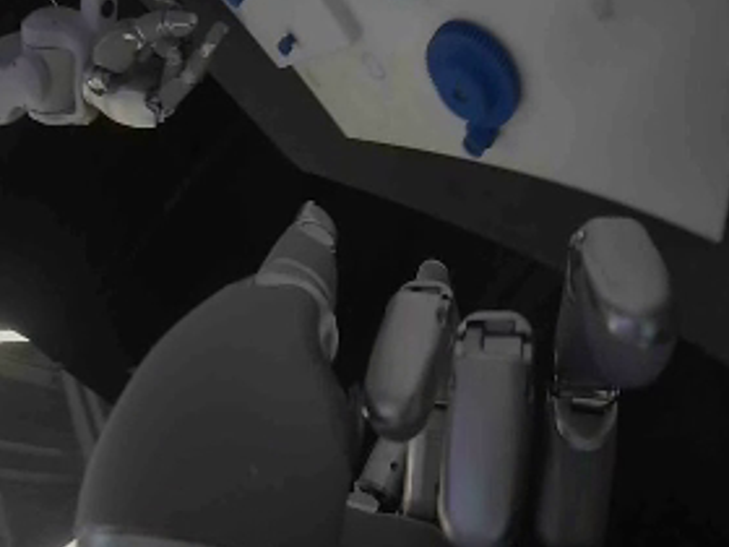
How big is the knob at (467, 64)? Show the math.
Actual span ≈ 6.0 cm
Edges: (443, 23), (503, 124)
Apparent span = sqrt((503 - 443)^2 + (124 - 23)^2) = 117 px
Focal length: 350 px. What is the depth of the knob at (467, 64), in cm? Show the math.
Distance = focal length * actual span / apparent span = 350 * 6.0 / 117 = 17.9 cm
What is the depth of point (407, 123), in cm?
31.4
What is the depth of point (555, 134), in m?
0.18
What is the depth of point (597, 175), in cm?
17.6
